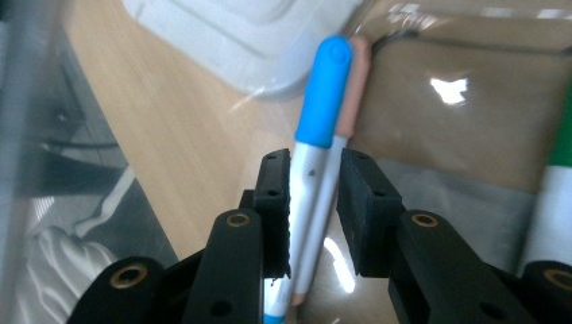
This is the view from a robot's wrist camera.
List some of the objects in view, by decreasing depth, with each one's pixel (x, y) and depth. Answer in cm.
- brown marker: [356, 81]; 13.7 cm
- clear plastic pouch: [463, 103]; 13.4 cm
- green marker: [549, 235]; 10.7 cm

